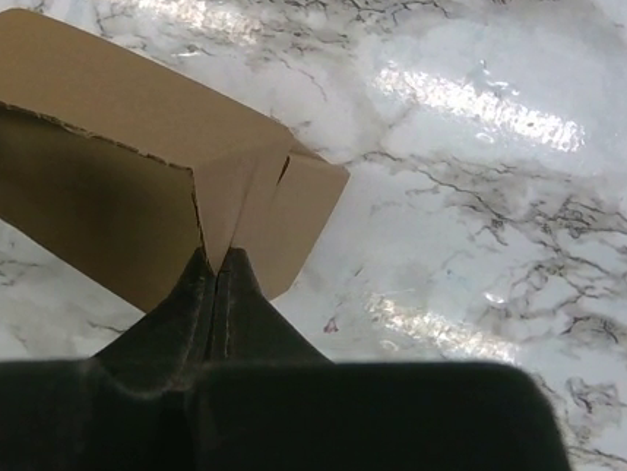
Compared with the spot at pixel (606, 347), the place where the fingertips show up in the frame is higher.
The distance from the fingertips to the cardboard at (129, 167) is 4 centimetres.
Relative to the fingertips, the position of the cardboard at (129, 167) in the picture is higher.
